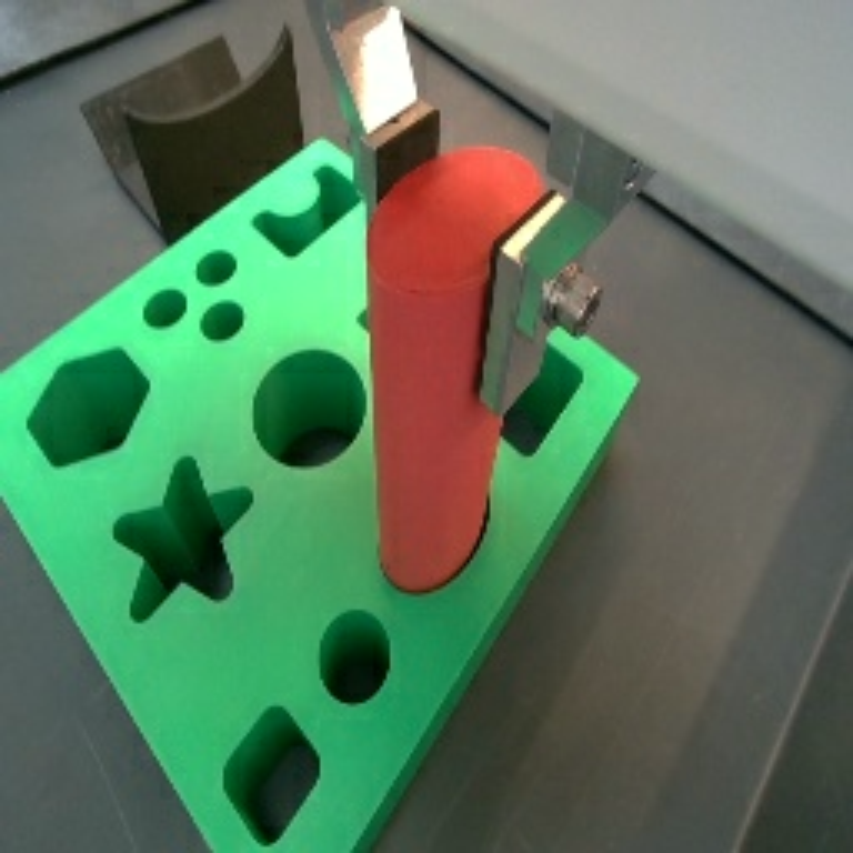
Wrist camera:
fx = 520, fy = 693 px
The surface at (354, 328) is 2.0 inches above the tabletop.
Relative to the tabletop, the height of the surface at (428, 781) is 0.0 inches.
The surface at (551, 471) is 1.9 inches above the tabletop.
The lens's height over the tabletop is 9.7 inches.
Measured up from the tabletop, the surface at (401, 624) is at 2.0 inches.
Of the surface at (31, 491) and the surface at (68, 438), the surface at (31, 491) is higher.
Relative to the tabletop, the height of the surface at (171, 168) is 1.6 inches.
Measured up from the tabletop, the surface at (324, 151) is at 2.0 inches.
